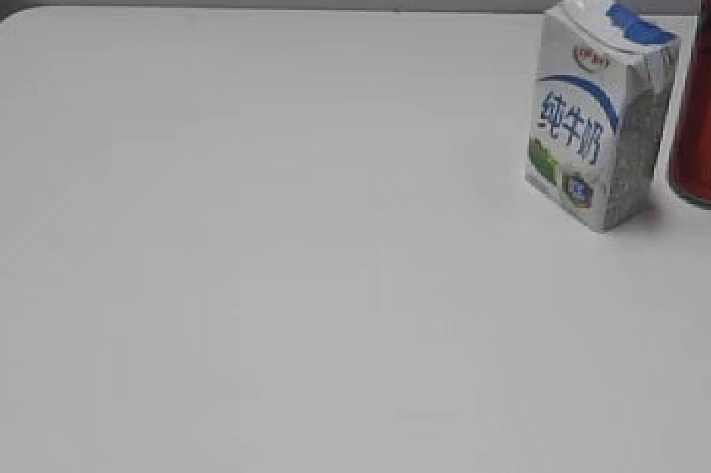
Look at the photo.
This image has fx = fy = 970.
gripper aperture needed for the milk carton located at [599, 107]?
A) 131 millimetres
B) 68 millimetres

B

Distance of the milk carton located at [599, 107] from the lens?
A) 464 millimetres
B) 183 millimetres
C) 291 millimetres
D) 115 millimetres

A

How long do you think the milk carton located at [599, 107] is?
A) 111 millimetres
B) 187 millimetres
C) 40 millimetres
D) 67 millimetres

A

